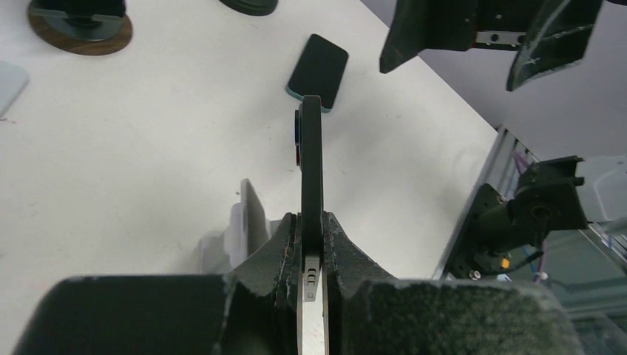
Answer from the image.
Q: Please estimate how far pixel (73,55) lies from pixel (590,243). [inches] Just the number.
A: 33.8
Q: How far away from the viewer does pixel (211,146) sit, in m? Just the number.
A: 0.340
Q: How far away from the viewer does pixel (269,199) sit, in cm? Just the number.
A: 34.1
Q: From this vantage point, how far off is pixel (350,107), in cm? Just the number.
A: 46.8
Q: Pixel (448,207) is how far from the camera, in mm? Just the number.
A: 460
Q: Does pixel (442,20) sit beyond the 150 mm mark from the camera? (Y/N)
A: Y.
